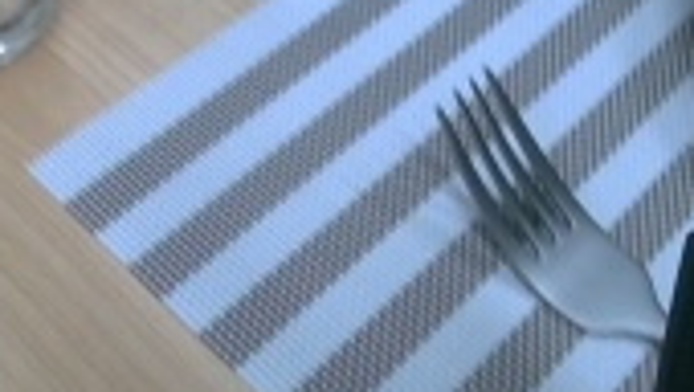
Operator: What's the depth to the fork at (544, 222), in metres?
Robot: 0.205 m
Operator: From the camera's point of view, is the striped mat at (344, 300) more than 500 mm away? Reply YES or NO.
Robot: NO
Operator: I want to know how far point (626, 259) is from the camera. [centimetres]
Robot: 20.3 cm
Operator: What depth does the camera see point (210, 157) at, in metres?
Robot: 0.210 m
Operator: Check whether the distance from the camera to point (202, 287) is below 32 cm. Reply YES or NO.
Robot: YES
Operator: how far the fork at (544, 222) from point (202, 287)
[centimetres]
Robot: 7.7 cm
